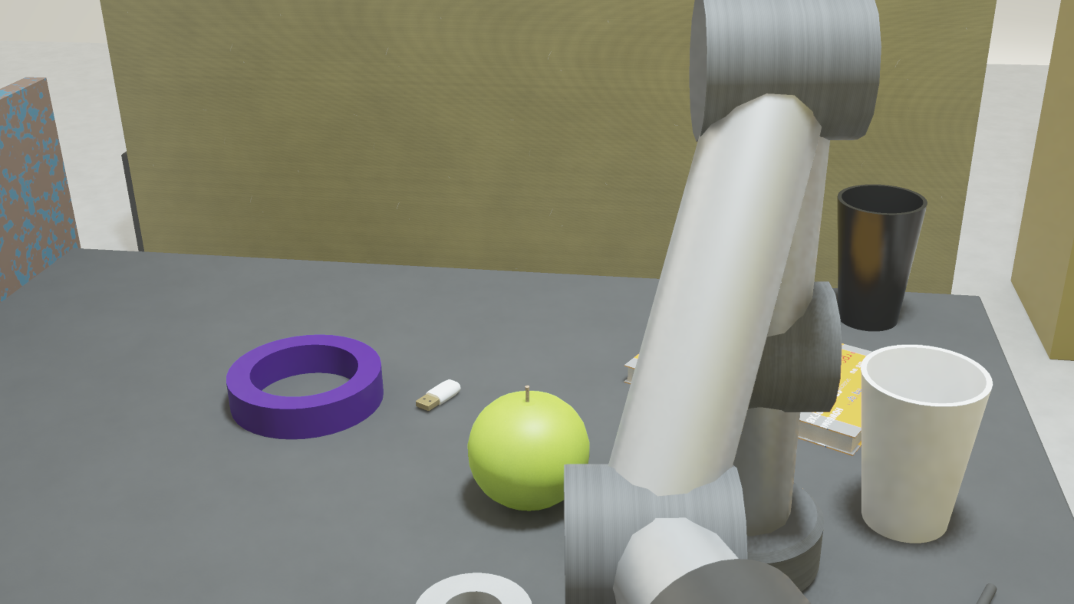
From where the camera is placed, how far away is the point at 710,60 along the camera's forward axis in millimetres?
492

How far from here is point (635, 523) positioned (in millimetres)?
470

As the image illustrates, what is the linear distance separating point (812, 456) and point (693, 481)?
294mm

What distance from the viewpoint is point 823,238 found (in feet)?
3.701

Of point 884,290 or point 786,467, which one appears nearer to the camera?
point 786,467

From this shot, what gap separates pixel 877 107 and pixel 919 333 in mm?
263

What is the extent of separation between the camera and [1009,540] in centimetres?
66.6

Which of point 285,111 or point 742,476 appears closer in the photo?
point 742,476

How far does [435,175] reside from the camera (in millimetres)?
1166

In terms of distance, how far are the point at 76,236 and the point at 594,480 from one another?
77.1 centimetres

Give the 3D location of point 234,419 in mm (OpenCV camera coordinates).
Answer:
(-211, 82, 800)

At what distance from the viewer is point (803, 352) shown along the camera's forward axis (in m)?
0.563

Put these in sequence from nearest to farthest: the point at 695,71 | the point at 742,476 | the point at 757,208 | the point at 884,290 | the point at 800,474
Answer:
the point at 757,208
the point at 695,71
the point at 742,476
the point at 800,474
the point at 884,290

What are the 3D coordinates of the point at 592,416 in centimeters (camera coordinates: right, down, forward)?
(3.9, 8.0, 79.7)

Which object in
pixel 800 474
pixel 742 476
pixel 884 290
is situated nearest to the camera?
pixel 742 476

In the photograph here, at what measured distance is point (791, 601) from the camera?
1.320 ft

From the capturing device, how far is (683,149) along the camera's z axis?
3.649 feet

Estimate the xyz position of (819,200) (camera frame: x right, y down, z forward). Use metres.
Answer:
(0.133, -0.048, 0.543)

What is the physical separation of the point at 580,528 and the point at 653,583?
42mm

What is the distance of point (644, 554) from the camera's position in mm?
456

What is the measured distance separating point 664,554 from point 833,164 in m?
0.723

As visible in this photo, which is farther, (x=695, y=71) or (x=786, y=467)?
(x=786, y=467)

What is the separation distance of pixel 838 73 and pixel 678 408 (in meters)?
0.159
